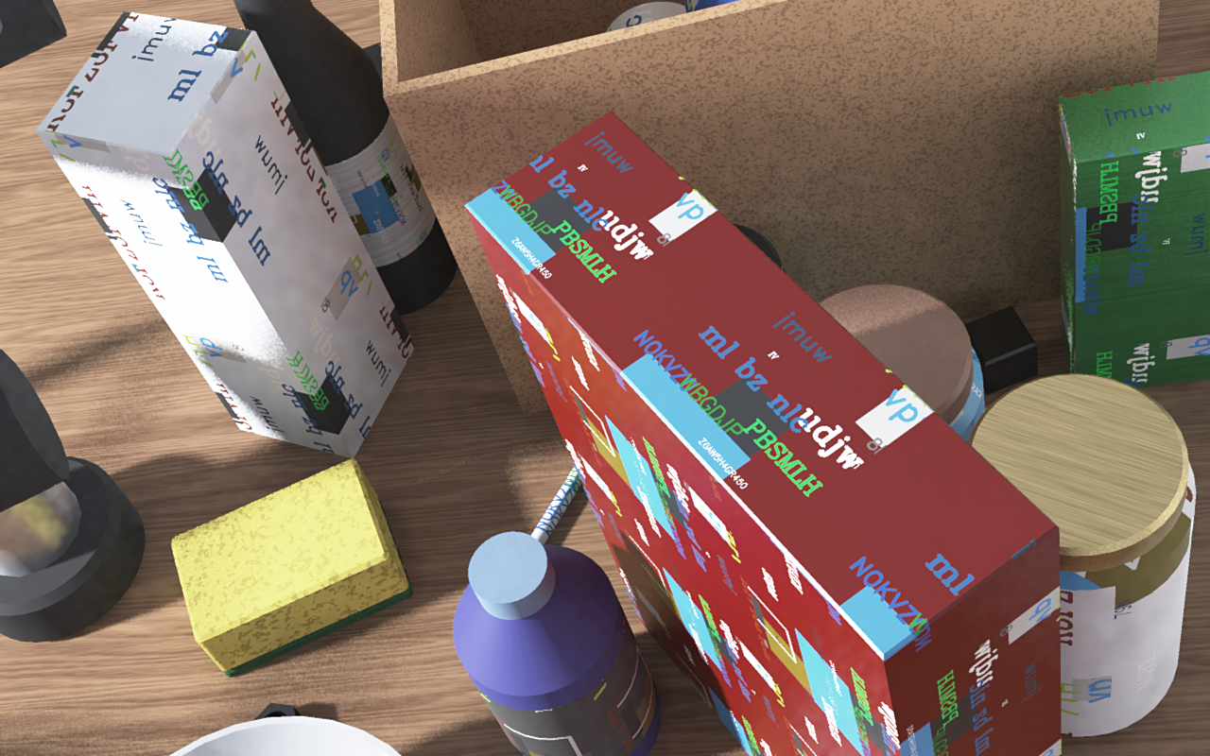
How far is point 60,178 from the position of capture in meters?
1.017

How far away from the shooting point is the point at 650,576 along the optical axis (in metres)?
0.661

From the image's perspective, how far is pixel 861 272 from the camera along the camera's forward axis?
786 millimetres

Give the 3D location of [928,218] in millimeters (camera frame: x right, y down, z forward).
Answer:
(142, -70, 761)

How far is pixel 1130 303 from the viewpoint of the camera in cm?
72.8

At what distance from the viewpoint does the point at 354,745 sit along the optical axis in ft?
2.321

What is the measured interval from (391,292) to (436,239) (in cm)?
3.5

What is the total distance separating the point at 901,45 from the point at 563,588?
0.248 metres

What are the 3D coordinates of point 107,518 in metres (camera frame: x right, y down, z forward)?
(-0.234, 0.066, 0.817)

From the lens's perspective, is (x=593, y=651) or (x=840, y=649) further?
(x=593, y=651)

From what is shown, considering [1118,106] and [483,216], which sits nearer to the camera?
[483,216]

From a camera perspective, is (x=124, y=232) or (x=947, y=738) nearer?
(x=947, y=738)

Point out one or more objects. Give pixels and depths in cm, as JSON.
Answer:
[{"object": "jar", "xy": [1108, 533], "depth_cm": 57.8}, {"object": "box", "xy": [232, 227], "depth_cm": 72.2}]

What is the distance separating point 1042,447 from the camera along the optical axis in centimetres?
60.2

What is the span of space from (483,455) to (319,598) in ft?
0.368

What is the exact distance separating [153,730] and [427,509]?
0.159 m

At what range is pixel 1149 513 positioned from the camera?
57.9cm

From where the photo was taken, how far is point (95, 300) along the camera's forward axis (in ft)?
3.123
